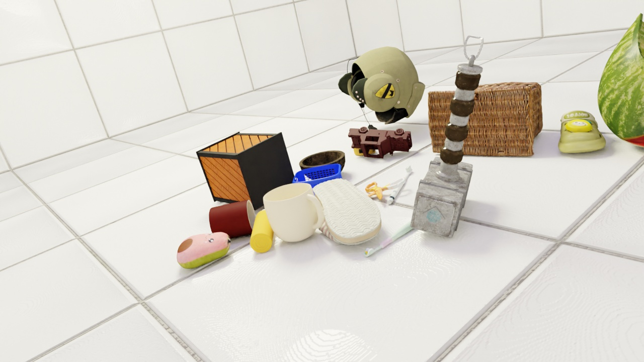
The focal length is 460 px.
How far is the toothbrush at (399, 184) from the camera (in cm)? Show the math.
Edges: (411, 167), (387, 204)
True size across the view ≈ 10.0 cm
Size in the image = √((411 − 387)² + (204 − 167)²) = 44 px
Distance from the camera = focal length × true size ÷ size in the image = 460 × 10.0 ÷ 44 = 104.5 cm
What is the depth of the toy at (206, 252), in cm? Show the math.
Edges: (176, 259), (230, 239)
True size across the view ≈ 11.4 cm
Size in the image = √((230 − 176)² + (259 − 239)²) = 58 px
Distance from the camera = focal length × true size ÷ size in the image = 460 × 11.4 ÷ 58 = 90.4 cm
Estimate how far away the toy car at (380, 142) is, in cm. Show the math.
Edges: (348, 136), (411, 140)
True size across the view ≈ 17.2 cm
Size in the image = √((411 − 348)² + (140 − 136)²) = 63 px
Distance from the camera = focal length × true size ÷ size in the image = 460 × 17.2 ÷ 63 = 125.6 cm
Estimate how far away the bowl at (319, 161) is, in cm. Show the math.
Edges: (300, 160), (345, 160)
True size across the view ≈ 11.6 cm
Size in the image = 345 − 300 = 45 px
Distance from the camera = focal length × true size ÷ size in the image = 460 × 11.6 ÷ 45 = 118.6 cm
